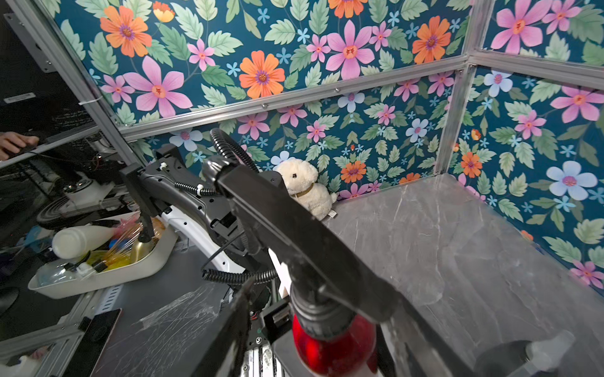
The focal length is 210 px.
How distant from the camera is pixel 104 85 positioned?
49.8 cm

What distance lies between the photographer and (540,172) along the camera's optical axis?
54.6cm

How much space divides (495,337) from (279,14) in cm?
82.2

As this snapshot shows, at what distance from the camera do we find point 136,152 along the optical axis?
22.68 inches

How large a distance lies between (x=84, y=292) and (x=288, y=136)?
760 mm

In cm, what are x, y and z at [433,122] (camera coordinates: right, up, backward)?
(44.3, 20.7, -77.3)

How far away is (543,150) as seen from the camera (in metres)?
0.531

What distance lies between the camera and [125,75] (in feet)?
1.632

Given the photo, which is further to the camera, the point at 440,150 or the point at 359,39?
the point at 440,150

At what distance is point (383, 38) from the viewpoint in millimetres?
581

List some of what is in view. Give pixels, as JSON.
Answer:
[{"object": "black nozzle", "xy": [321, 317]}, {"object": "small red bottle", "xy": [333, 346]}]

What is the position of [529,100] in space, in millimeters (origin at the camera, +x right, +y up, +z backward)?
(550, 196, -534)

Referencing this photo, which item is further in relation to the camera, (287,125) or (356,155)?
(356,155)

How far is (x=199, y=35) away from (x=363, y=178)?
657 mm

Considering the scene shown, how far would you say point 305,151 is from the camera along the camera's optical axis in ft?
2.362

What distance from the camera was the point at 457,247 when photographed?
606mm

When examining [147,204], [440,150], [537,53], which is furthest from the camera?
[440,150]

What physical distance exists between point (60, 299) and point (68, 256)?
6.32 inches
